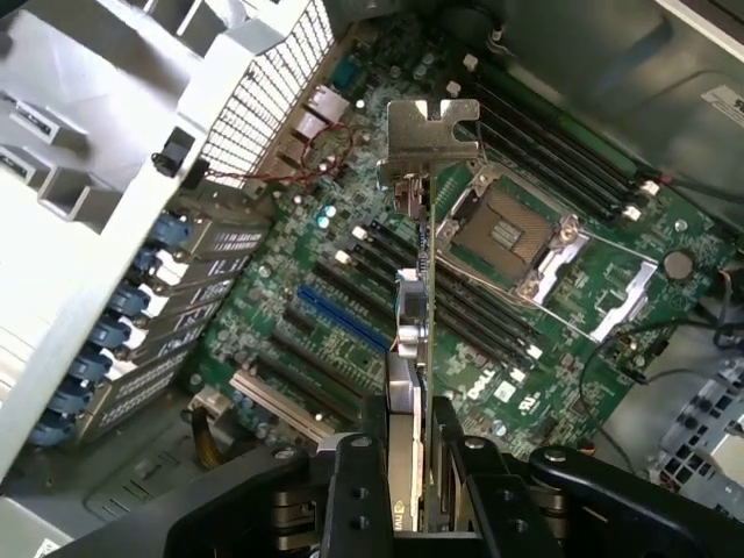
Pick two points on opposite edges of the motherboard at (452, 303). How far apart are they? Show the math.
Physical size ~ 29.7 cm
Opposite edges: (275, 174), (607, 417)
Size in pixels = sqrt((607 - 275)**2 + (417 - 174)**2) = 411 px
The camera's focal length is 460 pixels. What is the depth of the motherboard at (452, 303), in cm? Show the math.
Distance from the camera = focal length * physical size / size in pixels = 460 * 29.7 / 411 = 33.2 cm
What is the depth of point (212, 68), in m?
0.177
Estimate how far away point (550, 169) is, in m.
0.318
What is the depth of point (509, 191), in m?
0.322
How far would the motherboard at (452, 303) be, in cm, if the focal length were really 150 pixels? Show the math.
Distance from the camera = focal length * physical size / size in pixels = 150 * 29.7 / 411 = 10.8 cm
